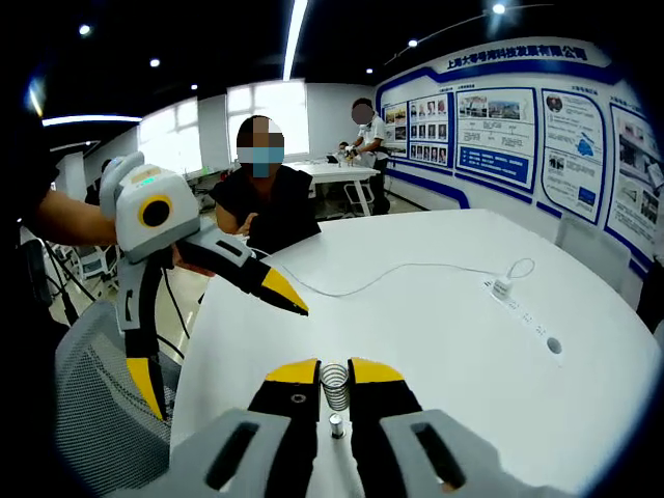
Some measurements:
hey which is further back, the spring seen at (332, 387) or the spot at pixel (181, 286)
The spot at pixel (181, 286).
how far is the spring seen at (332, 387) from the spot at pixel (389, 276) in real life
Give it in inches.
14.1 in.
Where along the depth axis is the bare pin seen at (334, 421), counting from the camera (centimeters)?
15.0 cm.
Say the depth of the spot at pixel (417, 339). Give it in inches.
11.5 in.
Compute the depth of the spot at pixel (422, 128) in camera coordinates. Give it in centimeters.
272.9 cm.
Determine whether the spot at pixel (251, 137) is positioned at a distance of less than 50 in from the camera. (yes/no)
Yes.
